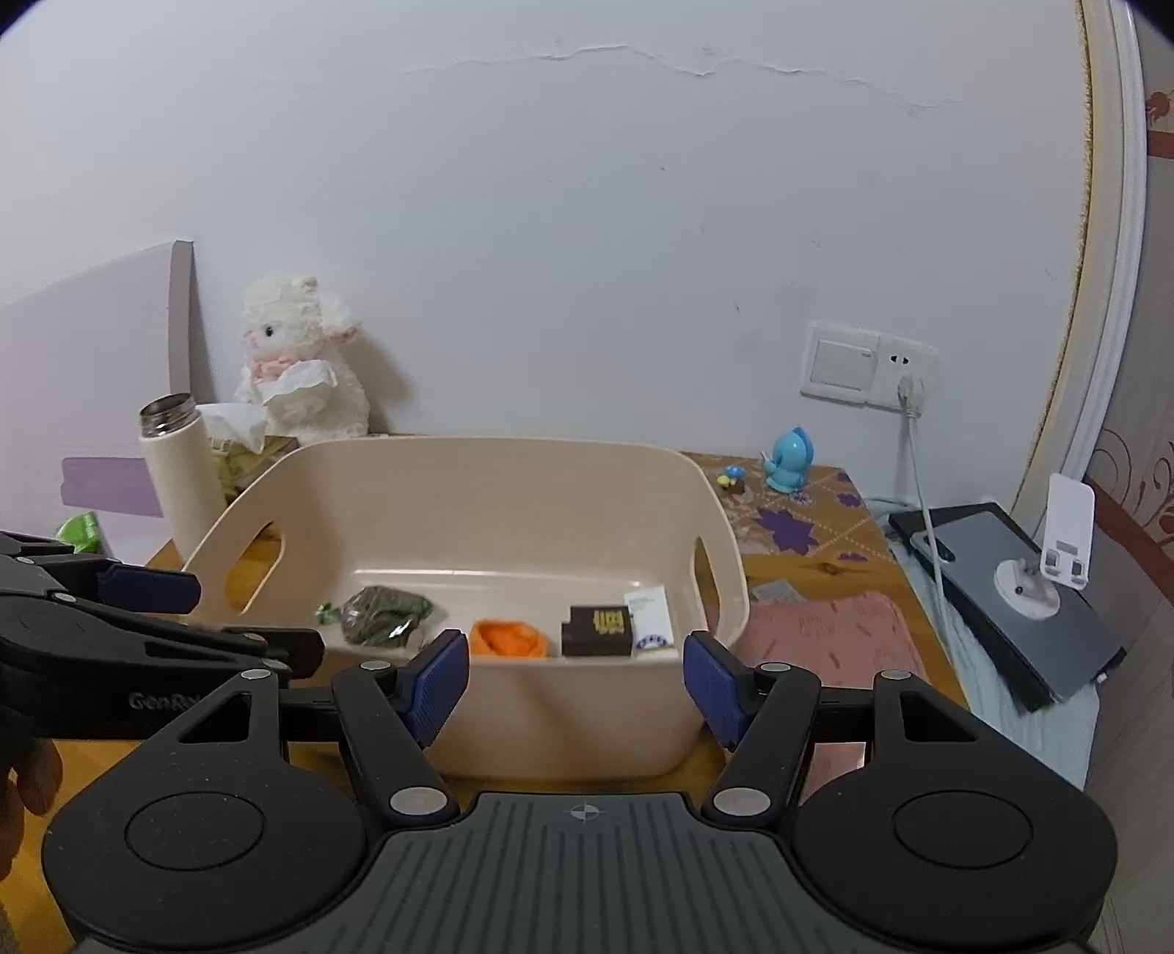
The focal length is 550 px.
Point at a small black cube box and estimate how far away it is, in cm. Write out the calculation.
Pixel: (596, 630)
Edge pixels: (562, 631), (631, 630)
Apparent size = √((631 − 562)² + (631 − 630)²) = 69 px
True size ≈ 4.4 cm
Depth = focal length × true size / apparent size = 550 × 4.4 / 69 = 35.1 cm
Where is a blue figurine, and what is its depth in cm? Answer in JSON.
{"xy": [792, 455], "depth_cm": 54.1}
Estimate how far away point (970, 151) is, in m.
0.400
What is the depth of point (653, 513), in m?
0.387
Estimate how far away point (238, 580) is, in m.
0.407
